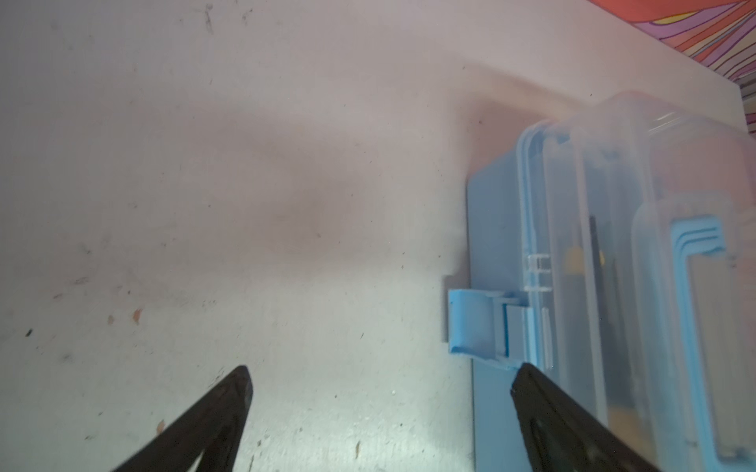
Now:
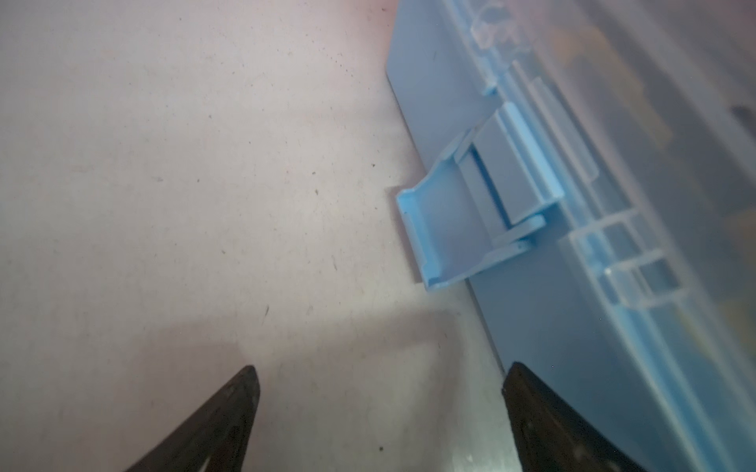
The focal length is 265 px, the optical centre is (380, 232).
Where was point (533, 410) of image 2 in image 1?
on the gripper
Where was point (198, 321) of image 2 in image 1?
[327, 331]
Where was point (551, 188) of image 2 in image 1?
[531, 358]
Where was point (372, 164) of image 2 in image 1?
[439, 256]
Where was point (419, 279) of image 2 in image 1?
[446, 341]
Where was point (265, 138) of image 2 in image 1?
[381, 220]
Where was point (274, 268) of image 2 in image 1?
[370, 311]
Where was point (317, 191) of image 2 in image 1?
[402, 267]
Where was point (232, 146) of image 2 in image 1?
[361, 221]
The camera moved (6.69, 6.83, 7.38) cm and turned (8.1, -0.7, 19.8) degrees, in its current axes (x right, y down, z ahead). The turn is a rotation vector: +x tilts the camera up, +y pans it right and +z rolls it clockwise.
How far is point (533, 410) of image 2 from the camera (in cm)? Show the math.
In image 1: it moves with the camera, so can't triangulate
Estimated depth ≈ 7.4 cm
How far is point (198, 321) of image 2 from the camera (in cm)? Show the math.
In image 1: (327, 331)
Lens distortion: small
With the camera's turn undone = (327, 331) rotated by (-8.1, 0.7, -19.8) degrees = (373, 388)
Shift in x = 373 − 198 = 175 px
Pixels from centre = 373 − 380 = -7 px
Depth = (focal length × move right − pixels from centre × move ahead) / shift = (265 × 6.69 − (-7) × 7.38) / 175 = (1772.85 − (-51.66)) / 175 = 1824.51 / 175 = 10.4 cm
